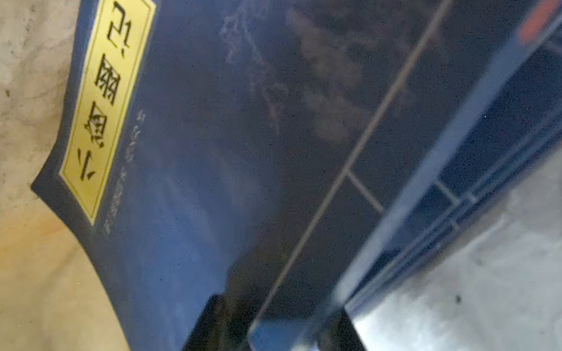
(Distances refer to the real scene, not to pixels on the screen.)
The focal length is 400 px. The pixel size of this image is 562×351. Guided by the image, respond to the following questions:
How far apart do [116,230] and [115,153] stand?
26 millimetres

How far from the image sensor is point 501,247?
11.4cm

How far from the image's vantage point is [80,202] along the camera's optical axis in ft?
0.541

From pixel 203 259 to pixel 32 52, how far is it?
0.098 meters

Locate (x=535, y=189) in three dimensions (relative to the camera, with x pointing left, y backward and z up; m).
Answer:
(-0.067, -0.108, -0.003)

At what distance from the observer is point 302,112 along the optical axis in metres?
0.087

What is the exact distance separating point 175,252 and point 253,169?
0.044m

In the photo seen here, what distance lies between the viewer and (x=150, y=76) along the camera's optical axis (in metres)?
0.123

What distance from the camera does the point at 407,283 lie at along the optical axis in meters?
0.133

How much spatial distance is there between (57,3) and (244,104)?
0.091 metres

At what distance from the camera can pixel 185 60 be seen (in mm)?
110

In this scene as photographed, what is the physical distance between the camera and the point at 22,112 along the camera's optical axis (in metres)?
0.155

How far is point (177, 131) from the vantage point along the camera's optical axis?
4.69 inches

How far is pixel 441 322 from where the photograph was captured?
0.416 ft

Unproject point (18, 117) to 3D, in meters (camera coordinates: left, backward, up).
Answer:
(0.105, -0.156, 0.022)

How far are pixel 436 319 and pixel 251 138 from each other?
7.7cm

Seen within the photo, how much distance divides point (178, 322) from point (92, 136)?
0.071m

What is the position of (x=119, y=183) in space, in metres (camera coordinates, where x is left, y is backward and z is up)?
(0.058, -0.145, -0.002)
